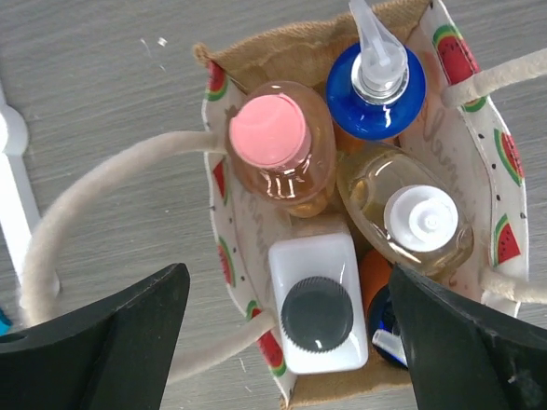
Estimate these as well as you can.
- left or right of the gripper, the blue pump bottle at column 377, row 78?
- Right.
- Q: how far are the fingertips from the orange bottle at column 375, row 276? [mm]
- 114 mm.
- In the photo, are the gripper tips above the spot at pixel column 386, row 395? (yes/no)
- Yes.
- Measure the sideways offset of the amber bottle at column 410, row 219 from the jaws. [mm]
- 53 mm right.
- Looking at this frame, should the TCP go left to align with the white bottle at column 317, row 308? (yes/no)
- No.
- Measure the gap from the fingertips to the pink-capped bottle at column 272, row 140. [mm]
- 53 mm.
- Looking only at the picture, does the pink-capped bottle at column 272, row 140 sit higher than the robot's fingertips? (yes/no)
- Yes.
